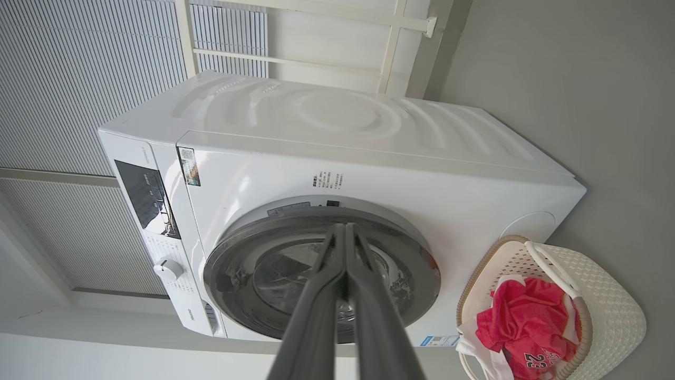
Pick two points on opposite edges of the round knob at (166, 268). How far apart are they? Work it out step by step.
Actual size: about 5.0 cm
Edges: (157, 262), (178, 276)
Size in pixels = sqrt((178 - 157)^2 + (276 - 262)^2) = 25 px
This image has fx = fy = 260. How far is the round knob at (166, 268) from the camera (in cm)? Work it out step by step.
Depth = focal length * actual size / size in pixels = 260 * 5.0 / 25 = 52.0 cm
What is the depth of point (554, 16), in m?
0.527
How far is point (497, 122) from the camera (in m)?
0.661
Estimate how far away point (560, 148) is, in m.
0.501
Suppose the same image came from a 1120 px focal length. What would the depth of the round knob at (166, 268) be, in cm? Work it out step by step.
Depth = focal length * actual size / size in pixels = 1120 * 5.0 / 25 = 224.0 cm
